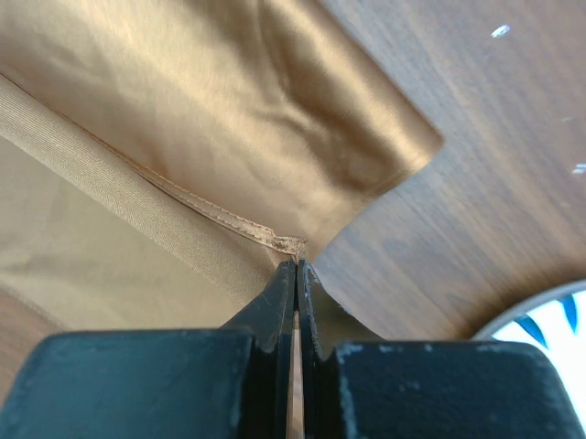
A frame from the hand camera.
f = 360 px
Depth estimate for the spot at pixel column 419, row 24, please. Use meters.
0.174
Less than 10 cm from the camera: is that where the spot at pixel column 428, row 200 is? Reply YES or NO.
NO.
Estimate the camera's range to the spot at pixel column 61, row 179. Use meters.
0.209
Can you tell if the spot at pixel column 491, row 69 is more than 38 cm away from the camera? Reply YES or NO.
NO.
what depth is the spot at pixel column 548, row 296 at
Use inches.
8.1
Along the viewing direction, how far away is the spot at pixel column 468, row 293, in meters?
0.222
